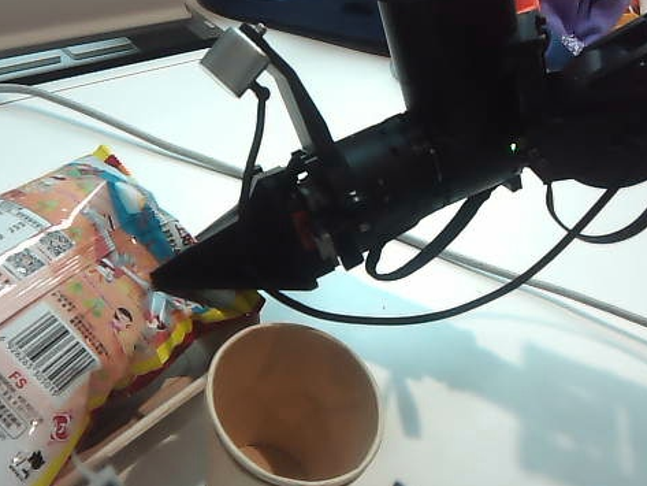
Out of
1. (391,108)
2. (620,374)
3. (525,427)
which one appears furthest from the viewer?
(391,108)

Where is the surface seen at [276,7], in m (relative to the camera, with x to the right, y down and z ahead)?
(-0.054, -0.271, 0.723)

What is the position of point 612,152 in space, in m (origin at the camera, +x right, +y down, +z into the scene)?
(0.134, -0.042, 0.294)

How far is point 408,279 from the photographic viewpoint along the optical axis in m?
0.47

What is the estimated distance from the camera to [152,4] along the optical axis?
0.69m

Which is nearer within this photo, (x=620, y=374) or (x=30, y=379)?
(x=30, y=379)

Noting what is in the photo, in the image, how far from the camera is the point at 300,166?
30.6 cm

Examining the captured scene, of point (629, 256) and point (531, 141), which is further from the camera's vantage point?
point (629, 256)

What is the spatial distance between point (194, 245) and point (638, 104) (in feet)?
0.70

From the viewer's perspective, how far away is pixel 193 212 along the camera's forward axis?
468mm

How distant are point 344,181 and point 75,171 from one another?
0.474ft

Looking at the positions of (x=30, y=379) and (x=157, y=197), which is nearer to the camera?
(x=30, y=379)

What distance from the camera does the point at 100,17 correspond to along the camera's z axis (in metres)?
0.64

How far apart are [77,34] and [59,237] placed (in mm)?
414

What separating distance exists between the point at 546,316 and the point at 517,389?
85 millimetres

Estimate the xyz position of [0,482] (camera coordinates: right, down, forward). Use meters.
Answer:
(-0.116, 0.086, 0.220)

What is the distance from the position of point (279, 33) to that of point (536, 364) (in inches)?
19.10

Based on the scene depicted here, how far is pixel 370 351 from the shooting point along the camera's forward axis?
16.19 inches

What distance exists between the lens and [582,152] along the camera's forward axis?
299 millimetres

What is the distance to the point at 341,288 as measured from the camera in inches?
17.65

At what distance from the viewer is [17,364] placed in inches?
9.33

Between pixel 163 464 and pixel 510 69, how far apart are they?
10.23 inches

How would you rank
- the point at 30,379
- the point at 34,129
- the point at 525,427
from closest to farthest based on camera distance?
the point at 30,379, the point at 525,427, the point at 34,129
